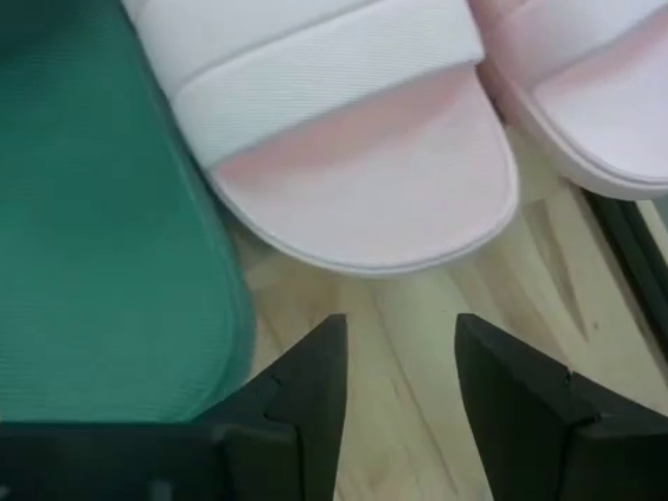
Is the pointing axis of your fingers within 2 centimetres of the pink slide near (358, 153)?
no
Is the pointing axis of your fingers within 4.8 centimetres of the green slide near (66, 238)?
no
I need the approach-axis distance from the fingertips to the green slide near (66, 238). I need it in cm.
2.9
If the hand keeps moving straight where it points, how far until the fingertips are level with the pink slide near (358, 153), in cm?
4.1
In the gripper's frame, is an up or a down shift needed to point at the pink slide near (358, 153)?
up
